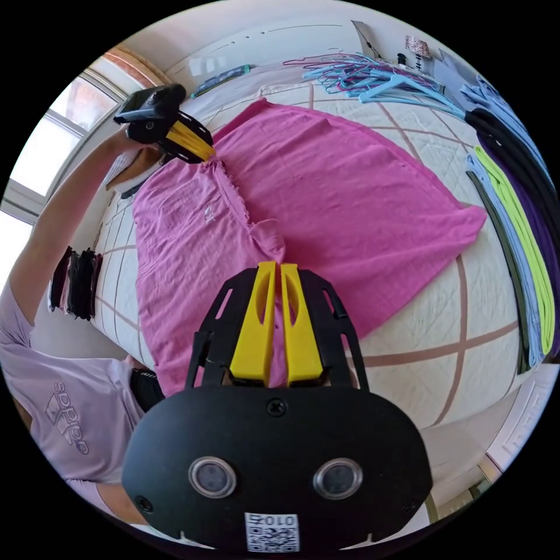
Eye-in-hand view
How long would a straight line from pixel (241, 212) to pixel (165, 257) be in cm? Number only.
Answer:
15.4
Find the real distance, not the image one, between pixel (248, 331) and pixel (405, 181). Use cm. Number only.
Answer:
26.6
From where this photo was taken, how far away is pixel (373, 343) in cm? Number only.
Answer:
14.6
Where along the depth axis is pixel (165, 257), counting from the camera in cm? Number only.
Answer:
23.7
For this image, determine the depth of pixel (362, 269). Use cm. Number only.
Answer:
15.9
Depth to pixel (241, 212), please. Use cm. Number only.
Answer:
20.4
